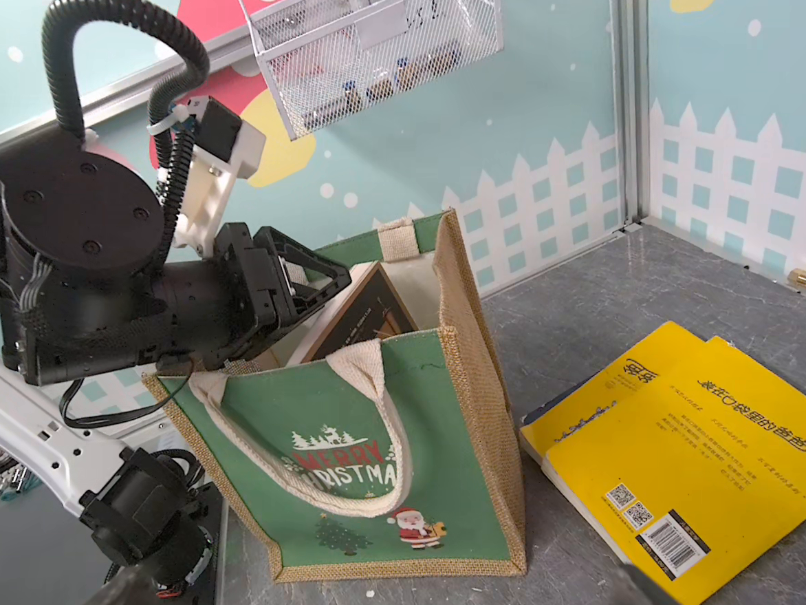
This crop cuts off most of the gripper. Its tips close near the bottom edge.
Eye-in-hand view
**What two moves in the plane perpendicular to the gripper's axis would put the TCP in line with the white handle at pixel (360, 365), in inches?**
0.7in to the left and 2.2in down.

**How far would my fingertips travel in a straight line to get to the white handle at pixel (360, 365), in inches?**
Around 8.0in.

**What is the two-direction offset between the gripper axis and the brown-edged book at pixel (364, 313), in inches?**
0.7in to the left and 2.5in down.

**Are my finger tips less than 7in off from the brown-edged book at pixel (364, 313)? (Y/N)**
N.

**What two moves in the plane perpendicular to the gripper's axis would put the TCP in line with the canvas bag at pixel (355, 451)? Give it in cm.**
2.4cm to the left and 14.6cm down.

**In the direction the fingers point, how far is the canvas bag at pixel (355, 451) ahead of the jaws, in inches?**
Around 8.8in.

